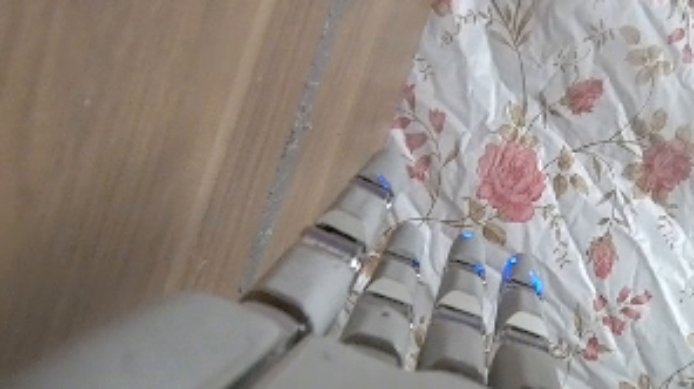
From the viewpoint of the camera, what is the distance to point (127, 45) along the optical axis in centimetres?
18.8

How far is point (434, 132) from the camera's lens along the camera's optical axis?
567 mm

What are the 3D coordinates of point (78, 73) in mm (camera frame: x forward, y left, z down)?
(174, 67, -29)

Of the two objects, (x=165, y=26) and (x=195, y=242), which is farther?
(x=195, y=242)

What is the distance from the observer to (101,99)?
185 millimetres

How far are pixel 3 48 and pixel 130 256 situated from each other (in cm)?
8.7

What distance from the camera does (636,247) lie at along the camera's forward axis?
0.513 m

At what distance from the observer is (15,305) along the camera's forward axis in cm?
18.0

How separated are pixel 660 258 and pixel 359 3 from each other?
39.8 centimetres

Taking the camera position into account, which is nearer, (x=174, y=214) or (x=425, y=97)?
(x=174, y=214)

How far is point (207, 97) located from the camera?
23.6cm

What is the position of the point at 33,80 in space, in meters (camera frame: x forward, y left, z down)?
(0.163, 0.072, -0.024)

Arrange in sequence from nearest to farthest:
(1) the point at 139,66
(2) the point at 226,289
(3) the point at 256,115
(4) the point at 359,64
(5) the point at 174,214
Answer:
(1) the point at 139,66 < (5) the point at 174,214 < (3) the point at 256,115 < (2) the point at 226,289 < (4) the point at 359,64

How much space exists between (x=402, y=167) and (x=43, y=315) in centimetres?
41.4

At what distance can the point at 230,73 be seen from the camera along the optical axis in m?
0.248

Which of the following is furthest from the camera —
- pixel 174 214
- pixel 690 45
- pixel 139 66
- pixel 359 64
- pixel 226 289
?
pixel 690 45

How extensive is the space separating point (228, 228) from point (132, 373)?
0.223 metres

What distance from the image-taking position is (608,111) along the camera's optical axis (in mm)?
523

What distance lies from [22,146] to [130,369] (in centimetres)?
11.2

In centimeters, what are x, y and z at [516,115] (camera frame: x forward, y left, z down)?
(55.2, -18.3, -8.0)

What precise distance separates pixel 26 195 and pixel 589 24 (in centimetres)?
51.2

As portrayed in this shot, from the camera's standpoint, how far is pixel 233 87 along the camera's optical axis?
253 mm

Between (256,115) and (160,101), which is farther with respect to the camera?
(256,115)
